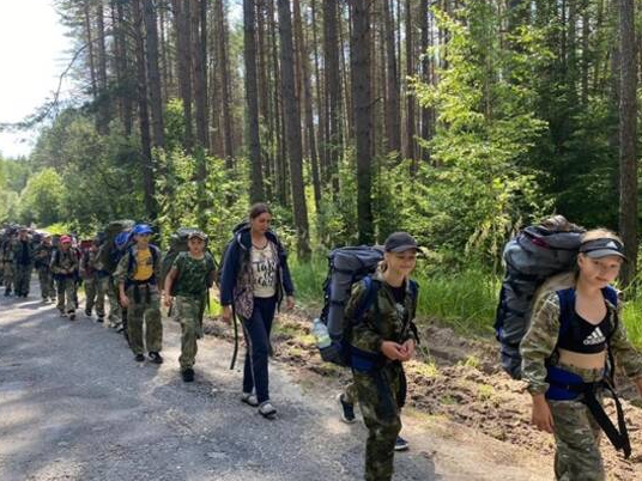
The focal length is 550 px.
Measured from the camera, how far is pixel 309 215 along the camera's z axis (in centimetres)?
2198

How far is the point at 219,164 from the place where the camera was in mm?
14077

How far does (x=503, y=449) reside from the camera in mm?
4844

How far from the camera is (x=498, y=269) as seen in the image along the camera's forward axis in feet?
30.8

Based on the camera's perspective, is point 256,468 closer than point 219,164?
Yes

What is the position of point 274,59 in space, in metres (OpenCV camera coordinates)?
(-2.30, -9.04, 27.44)

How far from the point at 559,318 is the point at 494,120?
728cm

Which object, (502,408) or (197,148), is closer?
(502,408)

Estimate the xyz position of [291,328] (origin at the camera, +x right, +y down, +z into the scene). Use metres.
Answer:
(-0.48, 1.42, 8.96)

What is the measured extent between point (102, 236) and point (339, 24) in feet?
63.4

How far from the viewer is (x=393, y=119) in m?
21.4

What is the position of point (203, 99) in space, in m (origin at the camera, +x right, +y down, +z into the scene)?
(-3.98, -4.74, 18.53)

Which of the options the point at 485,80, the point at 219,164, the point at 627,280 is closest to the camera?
the point at 627,280

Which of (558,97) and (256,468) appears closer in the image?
(256,468)

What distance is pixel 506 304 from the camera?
3575 millimetres

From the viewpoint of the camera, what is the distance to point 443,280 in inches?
354

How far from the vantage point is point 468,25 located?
9.71 meters

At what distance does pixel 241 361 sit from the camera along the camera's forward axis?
7625 mm

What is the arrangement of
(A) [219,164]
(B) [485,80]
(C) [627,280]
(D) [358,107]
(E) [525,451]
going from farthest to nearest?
(A) [219,164]
(D) [358,107]
(B) [485,80]
(C) [627,280]
(E) [525,451]

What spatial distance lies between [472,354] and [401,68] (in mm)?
28440

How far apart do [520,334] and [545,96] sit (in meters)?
8.68

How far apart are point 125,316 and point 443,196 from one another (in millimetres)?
5760

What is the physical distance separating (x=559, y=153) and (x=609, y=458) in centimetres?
770
